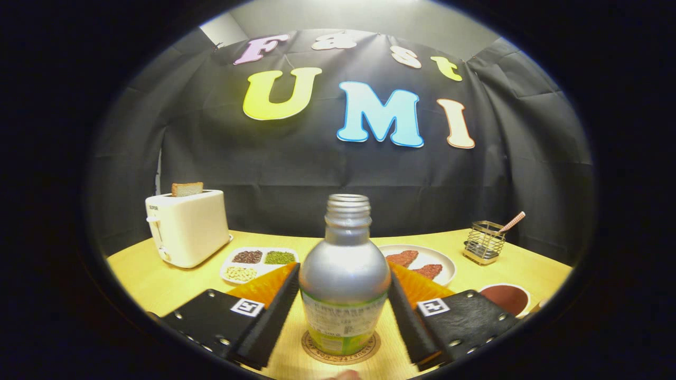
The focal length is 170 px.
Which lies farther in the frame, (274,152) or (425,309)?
(274,152)

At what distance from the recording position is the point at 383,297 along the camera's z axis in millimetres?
98

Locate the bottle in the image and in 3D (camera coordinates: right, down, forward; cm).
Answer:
[344, 295], at (0.1, 6.7, 8.6)

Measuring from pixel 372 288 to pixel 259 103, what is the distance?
69.4 centimetres

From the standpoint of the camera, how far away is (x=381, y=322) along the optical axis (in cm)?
14.6

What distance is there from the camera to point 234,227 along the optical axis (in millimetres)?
538

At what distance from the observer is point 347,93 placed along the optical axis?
0.524 meters

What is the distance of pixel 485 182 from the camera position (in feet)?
2.052

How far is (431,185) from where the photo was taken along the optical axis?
58.9 centimetres

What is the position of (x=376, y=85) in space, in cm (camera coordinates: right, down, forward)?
(13.3, -50.1, 53.8)

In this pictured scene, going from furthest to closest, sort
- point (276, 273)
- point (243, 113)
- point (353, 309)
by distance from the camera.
point (243, 113) → point (276, 273) → point (353, 309)

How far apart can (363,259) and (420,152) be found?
0.595 metres

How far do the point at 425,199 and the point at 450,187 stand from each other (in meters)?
0.138

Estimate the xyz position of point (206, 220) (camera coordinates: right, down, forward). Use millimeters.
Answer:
(-299, 61, 290)

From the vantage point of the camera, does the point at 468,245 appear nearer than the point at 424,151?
Yes

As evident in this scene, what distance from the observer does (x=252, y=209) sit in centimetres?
53.7

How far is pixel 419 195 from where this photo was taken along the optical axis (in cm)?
58.6

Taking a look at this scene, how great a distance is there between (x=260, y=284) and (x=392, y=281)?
0.314 feet
